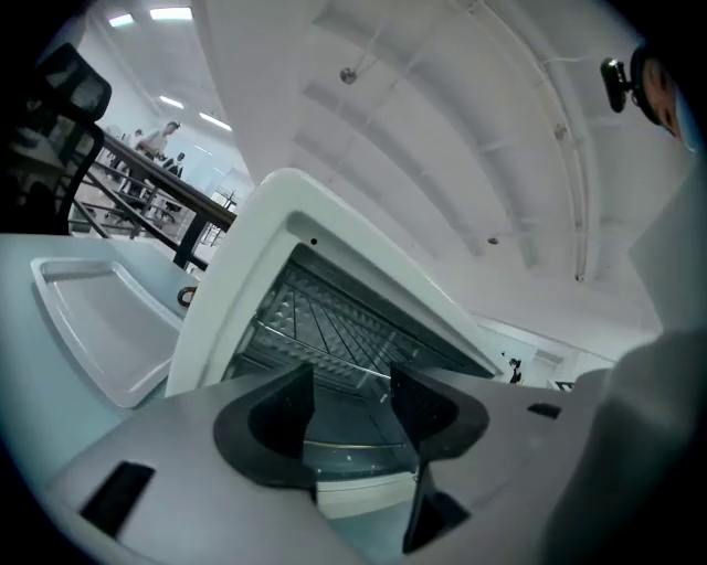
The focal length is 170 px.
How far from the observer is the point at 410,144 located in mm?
2326

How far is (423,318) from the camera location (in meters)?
0.107

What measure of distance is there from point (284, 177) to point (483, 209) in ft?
12.668

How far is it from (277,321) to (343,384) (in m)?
0.227

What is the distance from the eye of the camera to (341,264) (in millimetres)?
84

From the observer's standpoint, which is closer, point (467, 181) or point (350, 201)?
point (467, 181)

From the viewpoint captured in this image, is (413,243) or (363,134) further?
(413,243)

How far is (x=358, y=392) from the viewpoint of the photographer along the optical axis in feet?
1.280

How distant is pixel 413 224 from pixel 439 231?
68.6 centimetres

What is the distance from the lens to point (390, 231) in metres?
4.835

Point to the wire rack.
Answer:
[322,330]

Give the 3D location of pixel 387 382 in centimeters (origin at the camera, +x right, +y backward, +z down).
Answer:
(8.2, -35.2, 23.1)

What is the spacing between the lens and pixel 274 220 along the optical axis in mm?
65

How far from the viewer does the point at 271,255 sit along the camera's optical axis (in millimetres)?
70

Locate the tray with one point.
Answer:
[99, 321]

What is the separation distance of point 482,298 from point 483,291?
17.5 centimetres

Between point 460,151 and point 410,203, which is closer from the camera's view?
point 460,151

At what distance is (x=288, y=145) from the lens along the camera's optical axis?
3.155m

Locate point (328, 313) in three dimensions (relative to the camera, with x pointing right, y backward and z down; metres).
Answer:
(-0.049, -0.348, 0.065)
